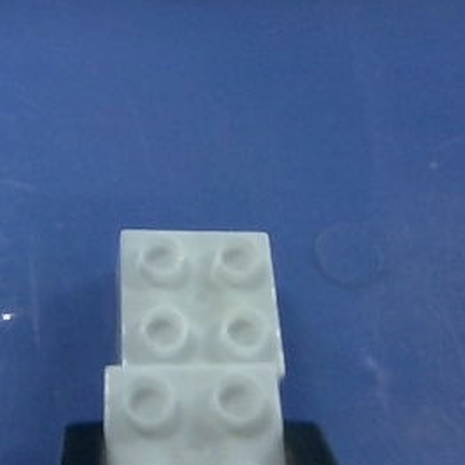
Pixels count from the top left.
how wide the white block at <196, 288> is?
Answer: Around 3.1 cm across.
